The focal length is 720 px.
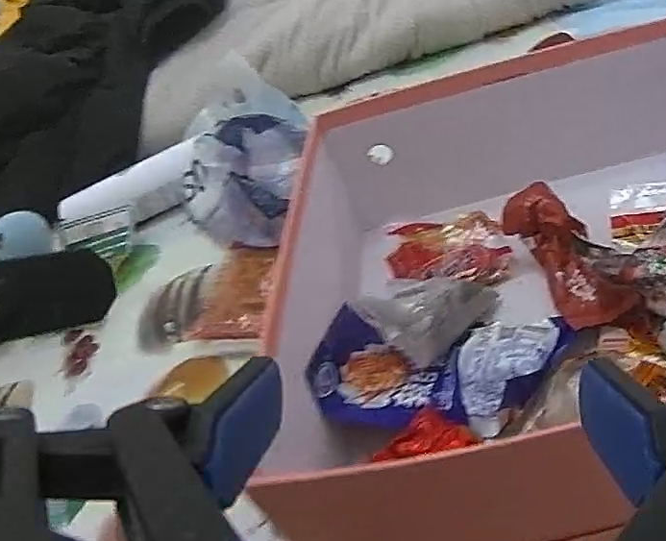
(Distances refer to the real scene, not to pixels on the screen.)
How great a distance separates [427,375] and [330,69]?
0.51 m

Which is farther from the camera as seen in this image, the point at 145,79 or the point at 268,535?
the point at 145,79

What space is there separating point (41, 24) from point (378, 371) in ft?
2.57

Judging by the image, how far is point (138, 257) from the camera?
0.70m

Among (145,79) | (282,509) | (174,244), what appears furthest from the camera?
(145,79)

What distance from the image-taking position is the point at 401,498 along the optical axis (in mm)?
271

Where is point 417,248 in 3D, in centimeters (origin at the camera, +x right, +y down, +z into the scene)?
(6.0, -1.6, 50.2)

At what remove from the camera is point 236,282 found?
596 millimetres

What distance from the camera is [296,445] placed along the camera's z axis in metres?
0.35

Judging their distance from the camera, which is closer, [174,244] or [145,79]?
[174,244]

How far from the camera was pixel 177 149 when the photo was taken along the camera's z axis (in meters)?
0.72

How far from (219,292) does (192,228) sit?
13.2 cm

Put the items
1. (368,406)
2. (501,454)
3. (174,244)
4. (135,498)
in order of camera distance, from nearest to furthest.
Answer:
(135,498) < (501,454) < (368,406) < (174,244)

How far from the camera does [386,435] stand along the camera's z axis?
0.40m

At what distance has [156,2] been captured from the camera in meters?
0.84

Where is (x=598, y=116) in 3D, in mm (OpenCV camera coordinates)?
(201, -117, 508)

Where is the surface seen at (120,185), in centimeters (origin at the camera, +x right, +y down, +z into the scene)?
(-22.3, -8.4, 71.8)

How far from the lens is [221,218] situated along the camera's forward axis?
632 millimetres

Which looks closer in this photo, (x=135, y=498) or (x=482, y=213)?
(x=135, y=498)

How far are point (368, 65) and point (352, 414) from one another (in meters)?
0.53

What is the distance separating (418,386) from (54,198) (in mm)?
569

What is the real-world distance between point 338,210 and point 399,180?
6.0 cm

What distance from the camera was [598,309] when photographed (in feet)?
1.35
